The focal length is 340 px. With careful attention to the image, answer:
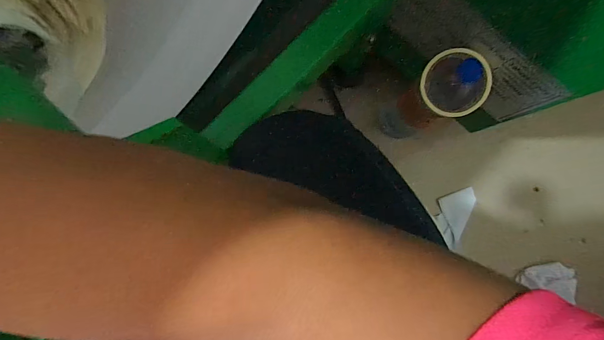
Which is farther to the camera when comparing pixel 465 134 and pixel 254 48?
pixel 465 134

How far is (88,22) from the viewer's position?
1.009 ft

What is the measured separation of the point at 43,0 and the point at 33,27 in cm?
2.3

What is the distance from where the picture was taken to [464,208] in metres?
0.712

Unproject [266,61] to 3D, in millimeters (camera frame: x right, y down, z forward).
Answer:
(-41, -126, 391)

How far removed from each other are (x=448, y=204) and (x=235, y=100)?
53.7 centimetres

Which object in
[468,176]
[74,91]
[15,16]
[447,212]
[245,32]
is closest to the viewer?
[15,16]

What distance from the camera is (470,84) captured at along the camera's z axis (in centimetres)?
45.8

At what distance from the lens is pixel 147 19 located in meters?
0.404

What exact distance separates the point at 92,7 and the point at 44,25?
0.054 m

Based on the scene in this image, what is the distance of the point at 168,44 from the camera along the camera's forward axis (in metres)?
0.416

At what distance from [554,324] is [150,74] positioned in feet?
1.452

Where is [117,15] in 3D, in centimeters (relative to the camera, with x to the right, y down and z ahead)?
(-21.6, -18.0, 39.3)

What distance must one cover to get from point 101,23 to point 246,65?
14.6cm

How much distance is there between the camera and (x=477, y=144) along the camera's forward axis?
0.875m

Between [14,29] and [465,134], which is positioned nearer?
[14,29]

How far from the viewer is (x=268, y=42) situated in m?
0.385

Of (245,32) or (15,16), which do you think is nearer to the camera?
(15,16)

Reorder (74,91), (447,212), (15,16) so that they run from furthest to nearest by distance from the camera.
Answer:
1. (447,212)
2. (74,91)
3. (15,16)

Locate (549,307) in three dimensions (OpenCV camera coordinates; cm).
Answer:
(8.5, 4.7, 11.6)

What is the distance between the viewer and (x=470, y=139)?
902mm

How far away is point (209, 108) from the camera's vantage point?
40.0 cm

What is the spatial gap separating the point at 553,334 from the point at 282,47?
0.357m
